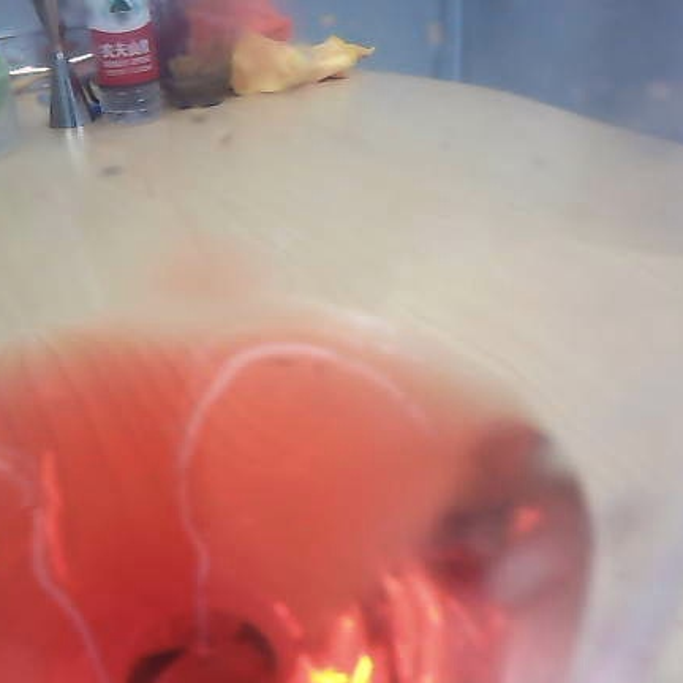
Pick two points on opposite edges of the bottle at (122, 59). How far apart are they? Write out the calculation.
Physical span ≈ 6.1 cm
Endpoints: (96, 62), (158, 57)
Span in pixels = √((158 − 96)² + (62 − 57)²) = 62 px
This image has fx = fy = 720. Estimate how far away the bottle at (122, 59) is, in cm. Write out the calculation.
Depth = focal length × physical span ÷ span in pixels = 720 × 6.1 ÷ 62 = 70.8 cm
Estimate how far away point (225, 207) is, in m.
0.535
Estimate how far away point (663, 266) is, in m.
0.396
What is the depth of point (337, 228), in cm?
48.7
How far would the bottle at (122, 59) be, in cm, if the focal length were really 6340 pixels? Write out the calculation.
Depth = focal length × physical span ÷ span in pixels = 6340 × 6.1 ÷ 62 = 623.8 cm
